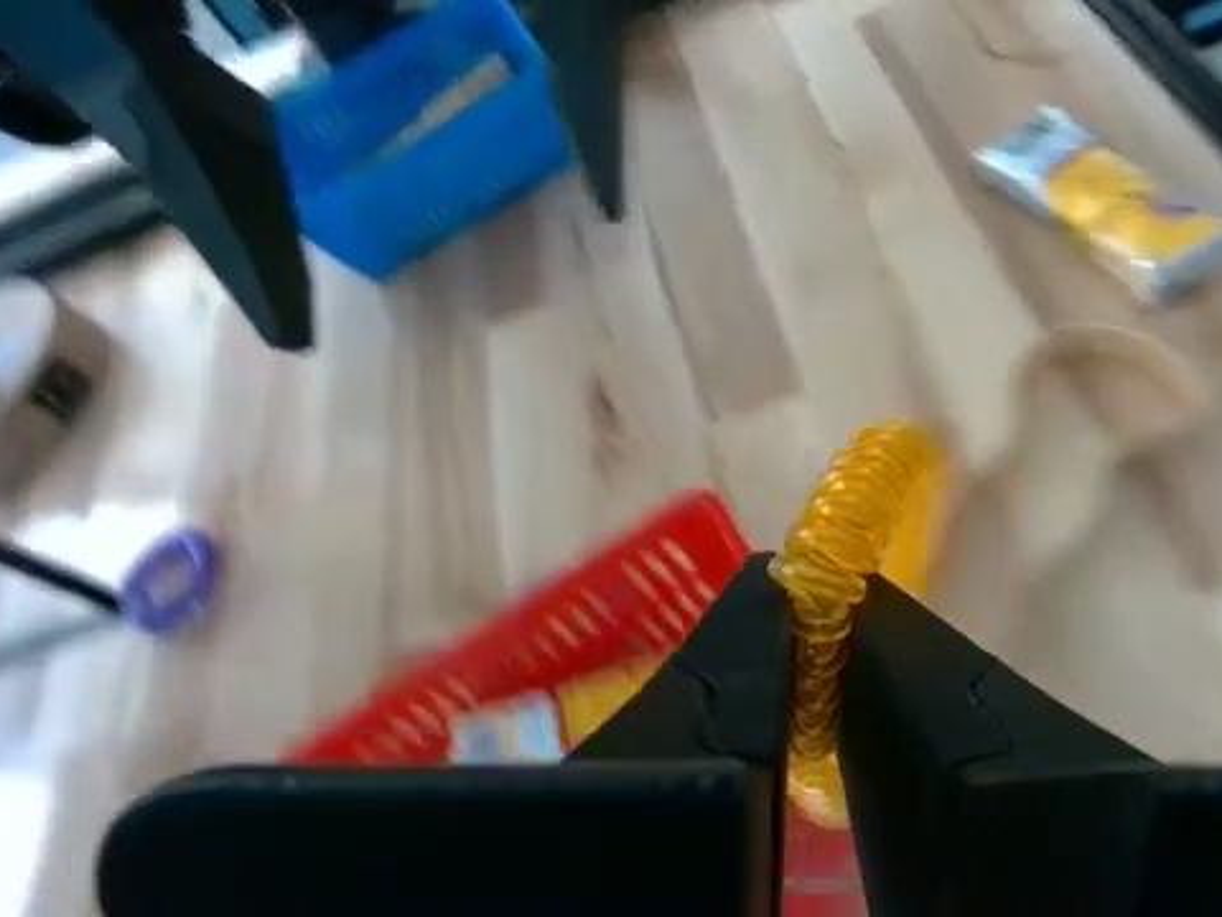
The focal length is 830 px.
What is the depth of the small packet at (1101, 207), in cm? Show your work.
Physical span ≈ 3.2 cm
Opposite edges: (1080, 236), (1132, 166)
Span in pixels = sqrt((1132 - 1080)^2 + (236 - 166)^2) = 87 px
Distance from the camera = focal length * physical span / span in pixels = 830 * 3.2 / 87 = 30.5 cm
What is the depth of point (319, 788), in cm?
3.5
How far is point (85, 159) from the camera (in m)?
0.589
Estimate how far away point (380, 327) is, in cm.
41.6
